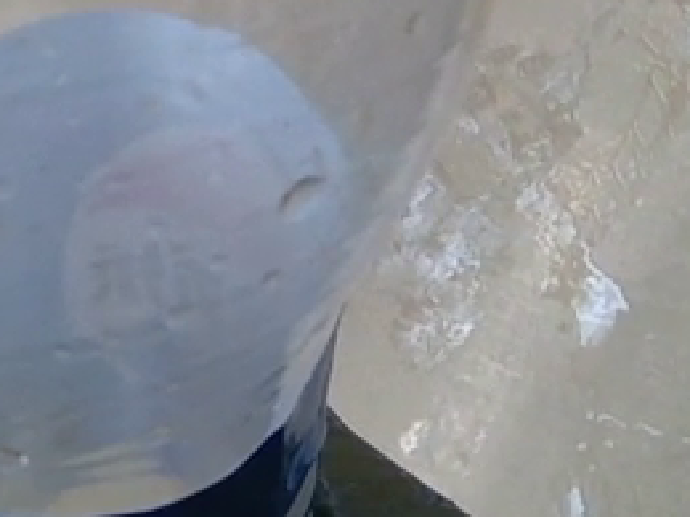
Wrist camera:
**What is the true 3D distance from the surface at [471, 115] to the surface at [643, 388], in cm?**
They're about 11.1 centimeters apart.

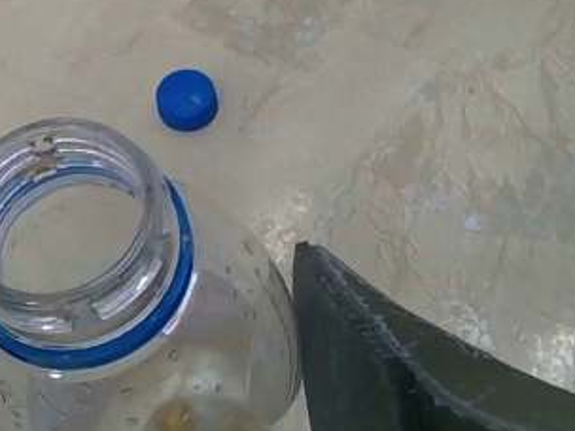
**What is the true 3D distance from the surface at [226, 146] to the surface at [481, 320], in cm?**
They're about 13.5 centimeters apart.

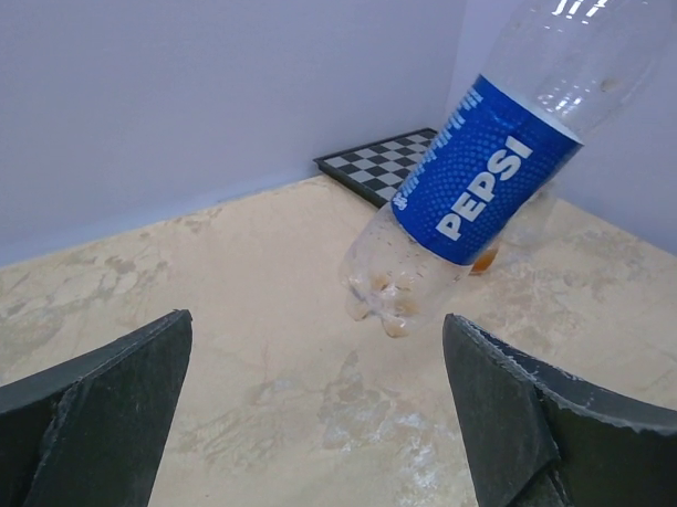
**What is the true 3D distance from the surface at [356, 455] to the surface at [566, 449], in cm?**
They're about 34.9 centimeters apart.

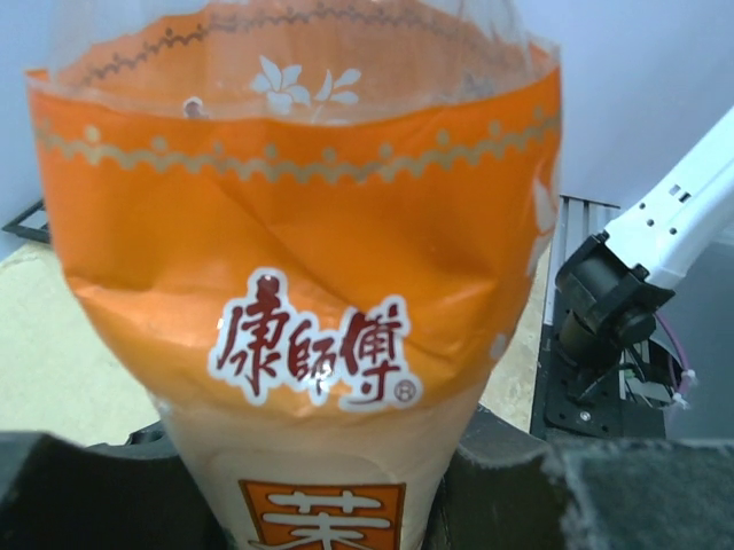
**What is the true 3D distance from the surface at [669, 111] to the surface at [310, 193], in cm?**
They're about 68.5 centimeters apart.

